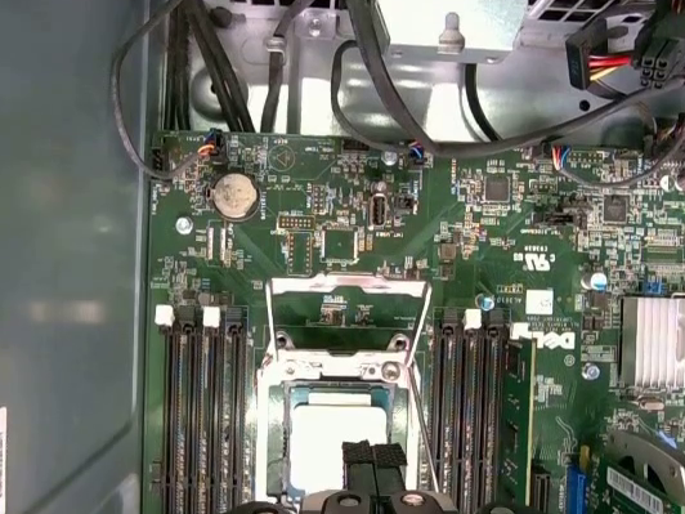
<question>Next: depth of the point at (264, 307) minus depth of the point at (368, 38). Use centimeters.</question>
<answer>7.0 centimetres</answer>
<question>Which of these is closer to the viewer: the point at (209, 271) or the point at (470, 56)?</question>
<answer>the point at (470, 56)</answer>
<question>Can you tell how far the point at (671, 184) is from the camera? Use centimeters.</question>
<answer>24.6 centimetres</answer>
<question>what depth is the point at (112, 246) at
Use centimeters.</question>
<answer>20.3 centimetres</answer>
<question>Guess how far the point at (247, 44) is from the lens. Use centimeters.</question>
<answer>25.6 centimetres</answer>
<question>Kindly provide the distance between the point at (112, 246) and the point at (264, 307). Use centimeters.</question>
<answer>7.1 centimetres</answer>
